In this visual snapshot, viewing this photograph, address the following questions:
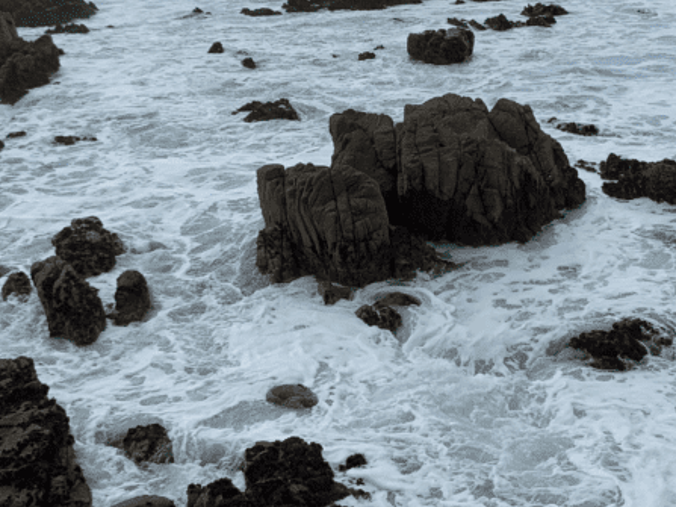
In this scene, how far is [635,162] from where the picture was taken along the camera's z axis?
40.0 ft

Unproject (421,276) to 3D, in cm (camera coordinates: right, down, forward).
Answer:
(95, 24, 1054)

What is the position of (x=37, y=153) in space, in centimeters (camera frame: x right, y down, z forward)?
(-489, -165, 1520)

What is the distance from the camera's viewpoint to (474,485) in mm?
7398

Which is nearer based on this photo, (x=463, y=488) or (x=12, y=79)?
(x=463, y=488)

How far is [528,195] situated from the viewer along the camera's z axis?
11214mm

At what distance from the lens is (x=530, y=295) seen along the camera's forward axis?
32.7 ft

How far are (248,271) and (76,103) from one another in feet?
28.6

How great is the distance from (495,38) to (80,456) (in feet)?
51.4

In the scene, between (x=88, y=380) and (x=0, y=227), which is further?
(x=0, y=227)

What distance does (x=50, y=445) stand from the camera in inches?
301

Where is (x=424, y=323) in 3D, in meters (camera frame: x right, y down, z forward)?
(0.90, 0.70, 9.69)

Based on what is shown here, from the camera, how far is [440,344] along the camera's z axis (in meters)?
9.32

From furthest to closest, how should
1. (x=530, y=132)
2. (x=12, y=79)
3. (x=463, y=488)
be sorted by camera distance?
(x=12, y=79), (x=530, y=132), (x=463, y=488)

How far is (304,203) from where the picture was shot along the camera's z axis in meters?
10.6

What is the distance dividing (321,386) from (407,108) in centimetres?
470

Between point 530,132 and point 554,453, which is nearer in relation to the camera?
point 554,453

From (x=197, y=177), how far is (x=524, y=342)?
639cm

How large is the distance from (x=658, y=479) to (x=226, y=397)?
3.83 meters

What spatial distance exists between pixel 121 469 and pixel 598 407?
4.06m

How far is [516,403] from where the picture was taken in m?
8.41

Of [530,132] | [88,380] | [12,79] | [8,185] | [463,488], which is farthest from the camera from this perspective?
[12,79]

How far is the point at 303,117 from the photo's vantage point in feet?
53.1
